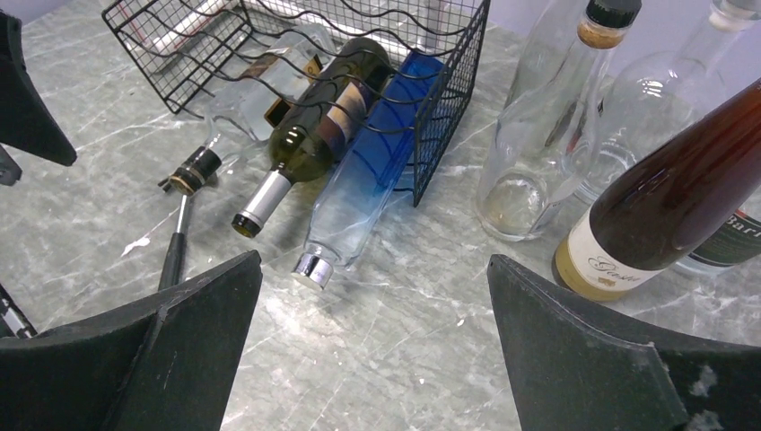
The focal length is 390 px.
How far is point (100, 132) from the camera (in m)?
0.53
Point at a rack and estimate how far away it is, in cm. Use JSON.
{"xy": [194, 40], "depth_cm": 60.6}
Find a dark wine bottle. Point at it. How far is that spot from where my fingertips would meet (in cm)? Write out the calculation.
Where the fingertips would meet: pixel (372, 262), depth ≈ 14.9 cm
Dark wine bottle: pixel (669, 202), depth ≈ 25.5 cm
Ahead = object depth − fingertip depth = 25.5 − 14.9 = 10.6 cm
Right of the fingertips ≈ 19.2 cm
Down from the fingertips ≈ -2.6 cm
Total distance = √(ahead² + right² + down²) = √(10.6² + 19.2² + (-2.6)²) = 22.1 cm
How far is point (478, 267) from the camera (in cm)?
41.8
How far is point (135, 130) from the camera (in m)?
0.53
